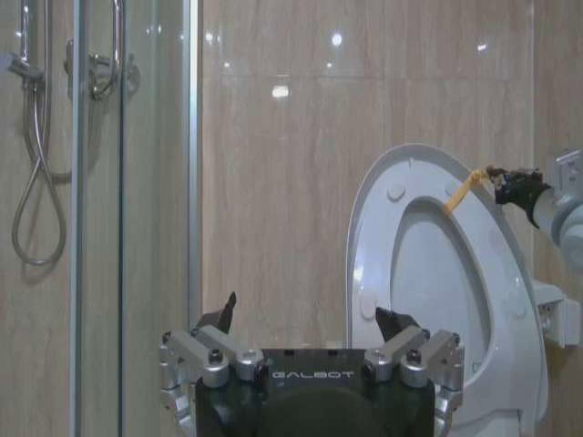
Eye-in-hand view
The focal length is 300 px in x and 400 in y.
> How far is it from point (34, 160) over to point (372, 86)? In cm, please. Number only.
109.2
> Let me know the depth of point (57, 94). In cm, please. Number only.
93.1
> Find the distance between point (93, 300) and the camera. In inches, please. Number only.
18.1
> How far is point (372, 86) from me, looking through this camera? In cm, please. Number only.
94.9
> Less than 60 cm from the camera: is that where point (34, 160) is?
No
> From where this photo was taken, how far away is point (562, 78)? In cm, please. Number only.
85.3
